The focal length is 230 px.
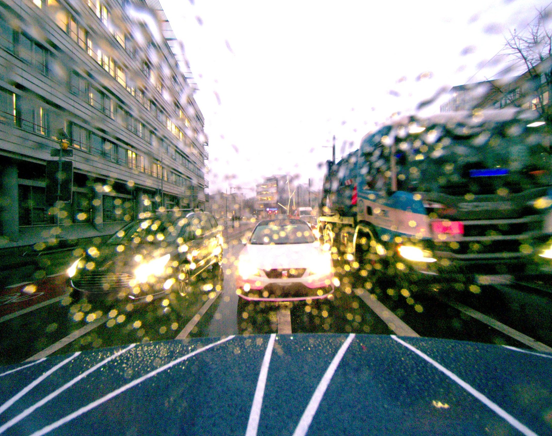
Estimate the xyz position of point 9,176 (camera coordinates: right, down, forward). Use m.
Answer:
(-12.45, -1.94, 10.80)

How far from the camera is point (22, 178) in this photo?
12183mm

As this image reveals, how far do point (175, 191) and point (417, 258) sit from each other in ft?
103

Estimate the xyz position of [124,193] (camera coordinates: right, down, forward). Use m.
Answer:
(-13.87, -2.24, 21.20)

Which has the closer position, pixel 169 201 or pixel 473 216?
pixel 473 216

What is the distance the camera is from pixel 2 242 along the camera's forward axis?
10551 millimetres

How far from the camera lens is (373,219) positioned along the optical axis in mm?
4371

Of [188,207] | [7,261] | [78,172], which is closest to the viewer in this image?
[7,261]

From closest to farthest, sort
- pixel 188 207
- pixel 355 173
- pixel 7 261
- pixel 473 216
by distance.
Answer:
pixel 473 216 → pixel 355 173 → pixel 7 261 → pixel 188 207

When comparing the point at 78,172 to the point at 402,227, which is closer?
the point at 402,227

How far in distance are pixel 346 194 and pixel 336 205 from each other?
1.23 metres

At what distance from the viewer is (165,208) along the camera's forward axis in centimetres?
2878

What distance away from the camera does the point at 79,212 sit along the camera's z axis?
1630 cm

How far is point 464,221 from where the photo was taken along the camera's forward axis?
355 cm

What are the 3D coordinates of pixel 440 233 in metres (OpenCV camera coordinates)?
(2.44, 0.24, 3.50)

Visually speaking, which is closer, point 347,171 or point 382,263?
point 382,263

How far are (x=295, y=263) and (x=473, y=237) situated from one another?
8.79ft

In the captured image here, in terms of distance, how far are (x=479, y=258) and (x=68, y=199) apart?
1461cm

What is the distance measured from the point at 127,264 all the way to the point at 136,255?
34cm

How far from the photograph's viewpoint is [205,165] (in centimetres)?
4872

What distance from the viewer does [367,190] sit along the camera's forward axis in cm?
396

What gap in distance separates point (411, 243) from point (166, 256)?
4113 mm

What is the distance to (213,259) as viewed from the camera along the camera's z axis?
6.58 meters
